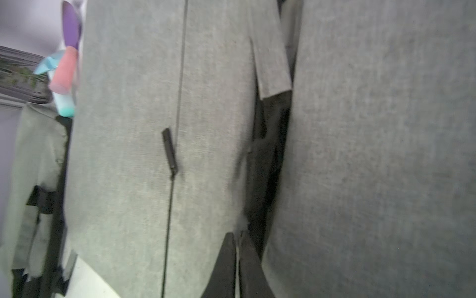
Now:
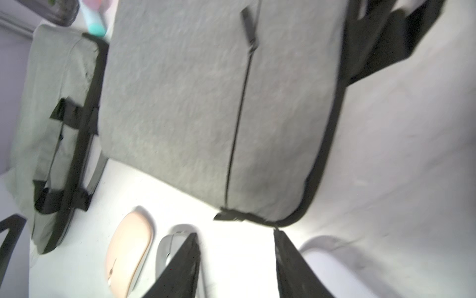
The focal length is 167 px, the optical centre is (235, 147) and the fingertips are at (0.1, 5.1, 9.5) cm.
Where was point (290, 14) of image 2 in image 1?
[205, 138]
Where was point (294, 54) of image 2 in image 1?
[209, 184]
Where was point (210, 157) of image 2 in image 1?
[146, 285]
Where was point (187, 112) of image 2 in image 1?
[125, 228]
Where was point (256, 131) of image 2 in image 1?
[182, 267]
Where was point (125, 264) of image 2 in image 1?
out of view
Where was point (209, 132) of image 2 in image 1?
[143, 256]
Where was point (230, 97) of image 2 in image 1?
[158, 222]
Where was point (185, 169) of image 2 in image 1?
[127, 291]
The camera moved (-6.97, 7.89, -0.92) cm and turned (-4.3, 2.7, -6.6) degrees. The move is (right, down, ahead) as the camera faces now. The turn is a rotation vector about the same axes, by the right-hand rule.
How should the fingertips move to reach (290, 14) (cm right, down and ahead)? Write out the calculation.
In image 1: (205, 138)
Lens distortion: small
Without the rotation = (205, 138) rotated by (4.3, -2.7, 6.6) degrees = (199, 121)
Parallax in y = 121 − 14 = 107 px
Pixels from centre = 121 − 147 = -26 px
Depth = (focal length × move down − pixels from centre × move ahead) ÷ parallax = (167 × 7.89 − (-26) × (-0.92)) ÷ 107 = (1317.63 − 23.92) ÷ 107 = 1293.71 ÷ 107 = 12.1 cm
Right of the camera ≈ 4.0 cm
Down from the camera ≈ -9.0 cm
From the fingertips = (right, down, depth) − fingertips = (4.0, -9.0, 12.1) − (0.1, 5.1, 9.5) = (3.9, -14.1, 2.6) cm
Is that point where the fingertips would close? no
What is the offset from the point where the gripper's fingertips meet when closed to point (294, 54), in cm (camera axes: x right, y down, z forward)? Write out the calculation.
In image 1: (209, 184)
Lens distortion: small
Without the rotation = (209, 184) rotated by (4.3, -2.7, 6.6) degrees = (198, 168)
Parallax in y = 168 − 54 = 114 px
Pixels from centre = 168 − 147 = 21 px
Depth = (focal length × move down − pixels from centre × move ahead) ÷ parallax = (167 × 7.89 − 21 × (-0.92)) ÷ 114 = (1317.63 − (-19.32)) ÷ 114 = 1336.95 ÷ 114 = 11.7 cm
Right of the camera ≈ 4.2 cm
Down from the camera ≈ -6.1 cm
From the fingertips = (right, down, depth) − fingertips = (4.2, -6.1, 11.7) − (0.1, 5.1, 9.5) = (4.1, -11.2, 2.2) cm
Is that point where the fingertips would close? no
